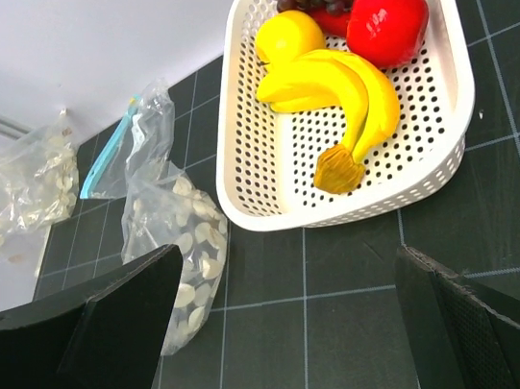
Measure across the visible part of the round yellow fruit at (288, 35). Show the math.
Actual span ≈ 7.2 cm
Edge pixels: (255, 49), (316, 24)
Apparent span = √((316 - 255)² + (49 - 24)²) = 66 px
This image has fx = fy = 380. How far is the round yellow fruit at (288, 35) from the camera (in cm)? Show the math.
Distance from the camera = focal length · actual span / apparent span = 380 · 7.2 / 66 = 41.5 cm
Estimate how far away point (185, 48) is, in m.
0.626
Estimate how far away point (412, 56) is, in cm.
35.6
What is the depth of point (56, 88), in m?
0.718
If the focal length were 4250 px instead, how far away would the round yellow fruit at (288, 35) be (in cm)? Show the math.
Distance from the camera = focal length · actual span / apparent span = 4250 · 7.2 / 66 = 463.6 cm
